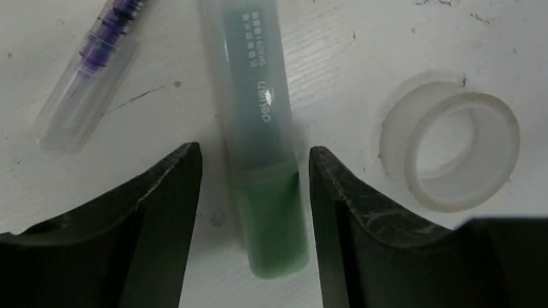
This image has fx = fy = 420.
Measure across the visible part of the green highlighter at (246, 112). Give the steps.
Actual span ~ 2.4 cm
Endpoints: (221, 116), (289, 106)
Span in pixels = sqrt((289 - 221)**2 + (116 - 106)**2) = 69 px
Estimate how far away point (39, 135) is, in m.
0.137
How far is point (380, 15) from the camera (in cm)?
15.4
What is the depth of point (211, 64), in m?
0.144
